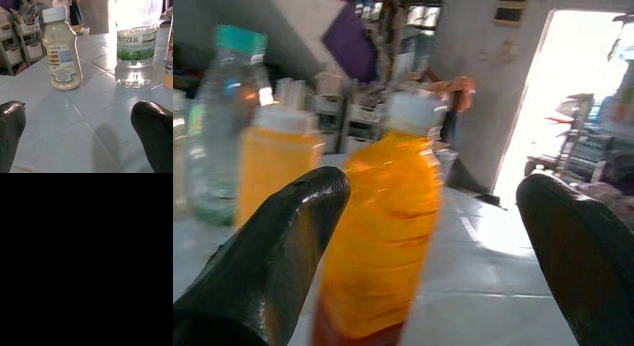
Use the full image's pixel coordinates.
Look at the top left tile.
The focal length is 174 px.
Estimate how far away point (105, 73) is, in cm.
37.8
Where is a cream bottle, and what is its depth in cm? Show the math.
Location: (61, 49)
Opposite edges: (54, 7), (67, 90)
Span in pixels = √((67 − 54)² + (90 − 7)²) = 84 px
Physical span ≈ 13.8 cm
Depth = focal length × physical span ÷ span in pixels = 174 × 13.8 ÷ 84 = 28.6 cm
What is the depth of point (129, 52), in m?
0.265
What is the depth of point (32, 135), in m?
0.230
